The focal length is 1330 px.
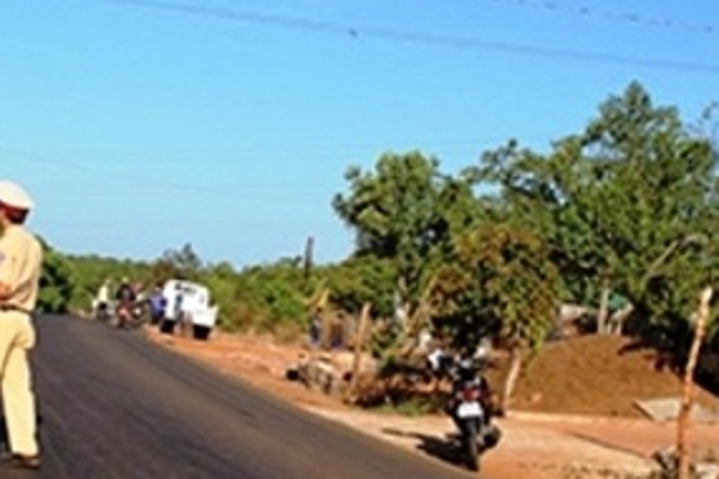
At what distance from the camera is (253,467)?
11.1 meters

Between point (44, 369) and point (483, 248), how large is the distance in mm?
7494

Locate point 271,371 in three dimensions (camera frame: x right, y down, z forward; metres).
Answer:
(-2.17, 3.25, 32.51)

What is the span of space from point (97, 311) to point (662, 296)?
30074 mm

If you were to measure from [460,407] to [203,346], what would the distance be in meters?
25.7

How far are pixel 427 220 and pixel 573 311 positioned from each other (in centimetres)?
715

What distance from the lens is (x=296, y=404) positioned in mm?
22773

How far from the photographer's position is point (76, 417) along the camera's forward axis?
12.6 m

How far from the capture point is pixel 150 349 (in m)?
31.5

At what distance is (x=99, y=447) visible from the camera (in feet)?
34.8

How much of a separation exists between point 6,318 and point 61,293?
6147cm

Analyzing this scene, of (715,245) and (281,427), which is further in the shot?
(715,245)

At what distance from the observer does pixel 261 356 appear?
3915 centimetres

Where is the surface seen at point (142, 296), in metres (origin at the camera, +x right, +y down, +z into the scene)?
(-9.37, 2.45, 56.99)

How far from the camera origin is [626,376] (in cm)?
2858

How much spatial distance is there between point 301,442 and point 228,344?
103ft

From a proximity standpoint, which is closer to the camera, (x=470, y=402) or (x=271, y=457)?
(x=271, y=457)

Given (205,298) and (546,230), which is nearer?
(546,230)

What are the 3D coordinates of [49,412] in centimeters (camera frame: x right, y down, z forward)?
(-301, 168, 1273)

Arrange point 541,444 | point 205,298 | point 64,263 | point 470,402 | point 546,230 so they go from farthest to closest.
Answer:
point 64,263 > point 205,298 > point 546,230 > point 541,444 > point 470,402

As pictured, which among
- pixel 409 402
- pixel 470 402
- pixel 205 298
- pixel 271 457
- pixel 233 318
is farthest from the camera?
pixel 233 318

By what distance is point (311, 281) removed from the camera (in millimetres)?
52894

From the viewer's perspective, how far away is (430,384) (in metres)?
26.5
